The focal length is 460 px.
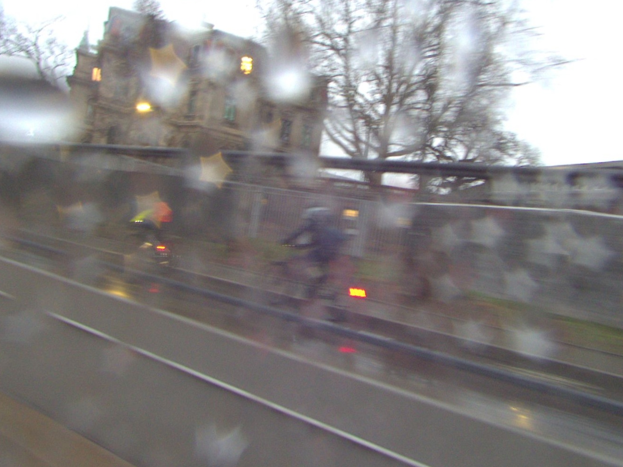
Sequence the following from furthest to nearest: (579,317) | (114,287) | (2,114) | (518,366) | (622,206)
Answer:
1. (622,206)
2. (2,114)
3. (579,317)
4. (518,366)
5. (114,287)

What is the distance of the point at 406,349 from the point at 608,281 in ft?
13.4

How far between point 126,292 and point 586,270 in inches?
351

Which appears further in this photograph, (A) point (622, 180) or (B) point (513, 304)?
(A) point (622, 180)

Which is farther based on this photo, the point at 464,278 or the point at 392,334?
the point at 464,278

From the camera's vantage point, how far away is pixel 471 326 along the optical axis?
8.46 m

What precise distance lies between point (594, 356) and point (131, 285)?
8071 millimetres

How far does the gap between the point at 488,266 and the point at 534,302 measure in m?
1.48

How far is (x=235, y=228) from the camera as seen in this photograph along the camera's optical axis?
45.9 feet

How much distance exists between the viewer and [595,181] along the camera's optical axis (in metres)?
34.2

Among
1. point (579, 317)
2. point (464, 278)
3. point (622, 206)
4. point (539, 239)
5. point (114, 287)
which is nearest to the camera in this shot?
point (114, 287)

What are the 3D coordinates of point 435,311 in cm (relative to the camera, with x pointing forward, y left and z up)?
(902, -243, -148)

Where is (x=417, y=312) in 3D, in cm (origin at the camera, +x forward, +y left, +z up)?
(905, -208, -149)

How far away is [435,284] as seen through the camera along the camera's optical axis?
963 centimetres

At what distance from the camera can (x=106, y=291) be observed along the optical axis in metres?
3.29

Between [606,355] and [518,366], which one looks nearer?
[518,366]

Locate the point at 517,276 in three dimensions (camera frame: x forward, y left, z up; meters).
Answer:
(10.15, -4.54, -0.93)

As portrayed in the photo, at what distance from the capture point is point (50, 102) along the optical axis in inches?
1455

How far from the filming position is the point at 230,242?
1400cm

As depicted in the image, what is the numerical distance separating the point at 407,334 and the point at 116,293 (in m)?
5.33

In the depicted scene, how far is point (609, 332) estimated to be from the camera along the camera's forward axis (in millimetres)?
8350

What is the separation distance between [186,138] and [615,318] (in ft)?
157

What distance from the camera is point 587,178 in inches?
1374
